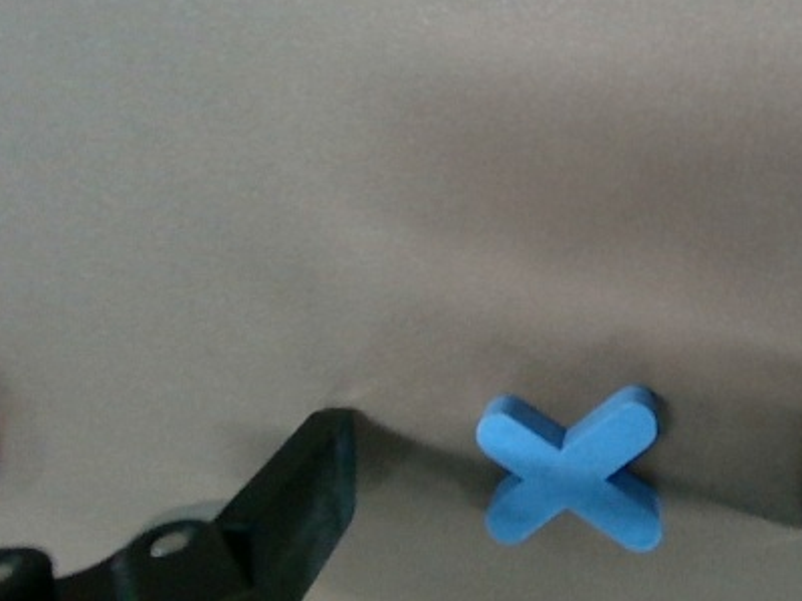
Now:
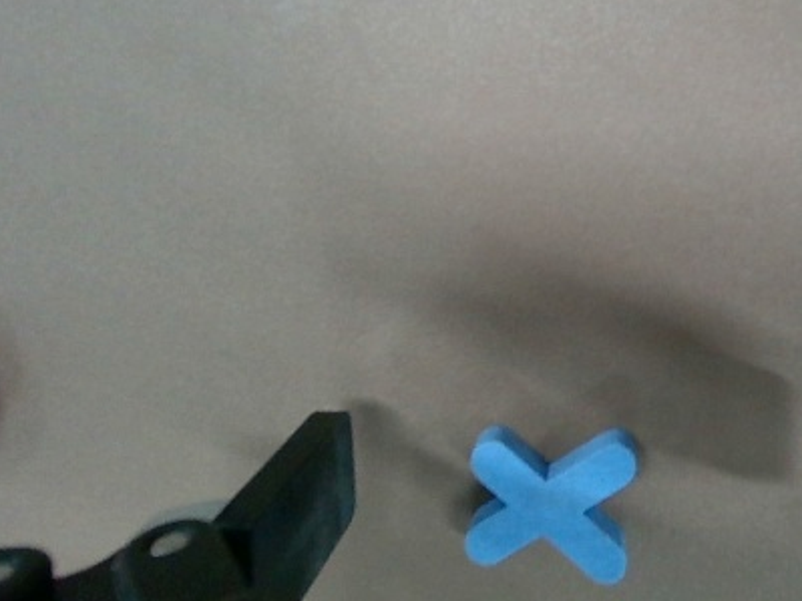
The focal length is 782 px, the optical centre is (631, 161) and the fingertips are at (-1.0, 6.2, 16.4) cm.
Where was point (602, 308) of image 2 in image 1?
[597, 257]
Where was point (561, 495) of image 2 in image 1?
[580, 463]
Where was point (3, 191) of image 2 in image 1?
out of view
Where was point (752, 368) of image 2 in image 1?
[775, 303]
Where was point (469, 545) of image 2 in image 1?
[490, 524]
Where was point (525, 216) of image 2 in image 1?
[498, 165]
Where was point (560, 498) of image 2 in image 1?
[578, 466]
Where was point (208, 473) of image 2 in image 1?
[209, 479]
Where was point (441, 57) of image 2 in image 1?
out of view
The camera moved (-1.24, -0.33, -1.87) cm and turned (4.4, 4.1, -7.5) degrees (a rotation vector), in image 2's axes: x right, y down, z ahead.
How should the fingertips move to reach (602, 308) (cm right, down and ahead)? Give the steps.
Match in image 1: (597, 257)
Lens distortion: small
Corrected for the turn = (597, 257) rotated by (-4.4, -4.1, 7.5) degrees = (524, 310)
Shift in x = 524 − 602 = -78 px
Pixels from centre = 524 − 631 = -107 px
Depth = (focal length × move right − pixels from centre × move ahead) ÷ shift = (782 × (-1.24) − (-107) × (-1.87)) ÷ (-78) = (-969.68 − 200.09) ÷ (-78) = -1169.77 ÷ (-78) = 15.0 cm
Right of the camera = (x − centre x) × depth ÷ focal length = (602 − 631) × 15.0 ÷ 782 = -0.6 cm
Down from the camera = (y − centre y) × depth ÷ focal length = (308 − 161) × 15.0 ÷ 782 = 2.8 cm
Offset = (right, down, depth) − fingertips = (-0.6, 2.8, 15.0) − (-1.0, 6.2, 16.4) = (0.4, -3.4, -1.4) cm
Is that point where the fingertips would close? no
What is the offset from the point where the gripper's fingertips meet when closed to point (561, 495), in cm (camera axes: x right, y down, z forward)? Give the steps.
Match in image 1: (580, 463)
Lens distortion: small
Corrected for the turn = (580, 463) rotated by (-4.4, -4.1, 7.5) degrees = (476, 524)
Shift in x = 476 − 561 = -85 px
Pixels from centre = 476 − 631 = -155 px
Depth = (focal length × move right − pixels from centre × move ahead) ÷ shift = (782 × (-1.24) − (-155) × (-1.87)) ÷ (-85) = (-969.68 − 289.85) ÷ (-85) = -1259.53 ÷ (-85) = 14.8 cm
Right of the camera = (x − centre x) × depth ÷ focal length = (561 − 631) × 14.8 ÷ 782 = -1.3 cm
Down from the camera = (y − centre y) × depth ÷ focal length = (495 − 161) × 14.8 ÷ 782 = 6.3 cm
Offset = (right, down, depth) − fingertips = (-1.3, 6.3, 14.8) − (-1.0, 6.2, 16.4) = (-0.3, 0.1, -1.6) cm
Is that point where the fingertips would close? yes
